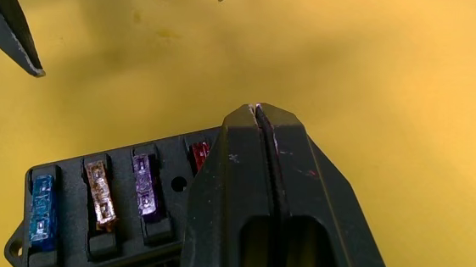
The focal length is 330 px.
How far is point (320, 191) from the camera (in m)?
0.062
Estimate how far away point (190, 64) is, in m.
0.166
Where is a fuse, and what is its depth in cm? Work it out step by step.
Location: (105, 217)
Edges: (95, 162), (108, 230)
Apparent size = √((108 − 95)² + (230 − 162)²) = 69 px
True size ≈ 2.1 cm
Distance = focal length × true size / apparent size = 330 × 2.1 / 69 = 10.0 cm
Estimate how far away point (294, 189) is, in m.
0.061
